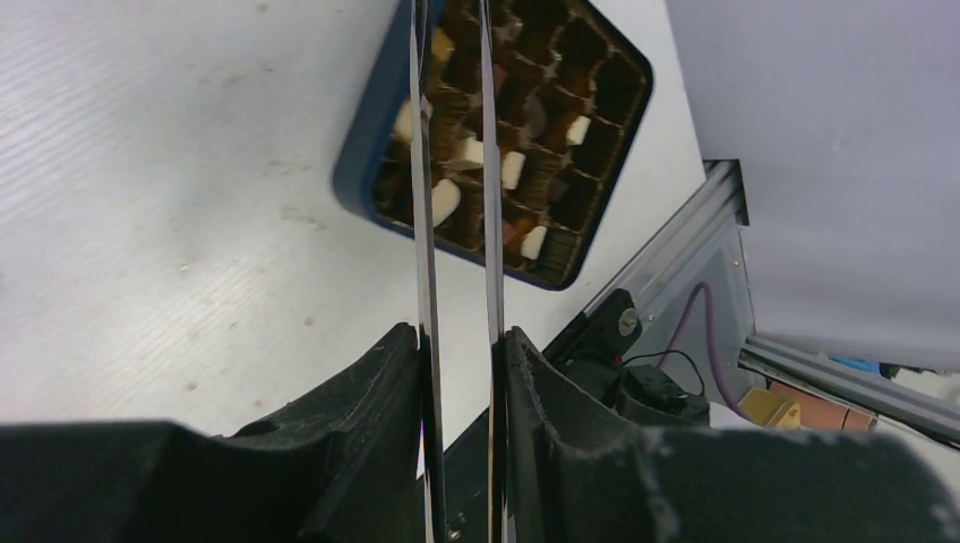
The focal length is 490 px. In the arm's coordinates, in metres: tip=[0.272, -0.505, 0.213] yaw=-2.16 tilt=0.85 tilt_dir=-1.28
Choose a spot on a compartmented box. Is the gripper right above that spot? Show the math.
Compartmented box: at (571, 72)
Where the gripper would land: (287, 237)
Error right in the image ≈ 0.195 m
Error up in the image ≈ 0.105 m
Image right, in the arm's axes = (cos(yaw), sin(yaw)) = (cos(-2.16), sin(-2.16)) = (-0.556, -0.831)
Image up, in the arm's axes = (-sin(yaw), cos(yaw)) = (0.831, -0.556)
Move = error right × image right + error up × image up = 0.195 × (-0.556, -0.831) + 0.105 × (0.831, -0.556) = (-0.021, -0.220) m
Goal = tip + move = (0.272, -0.505) + (-0.021, -0.220) = (0.251, -0.725) m
Length of the move = √((-0.021)² + (-0.220)²) = 0.221 m
Lined up (within 0.02 m)? 0.221 ≥ 0.02, so no
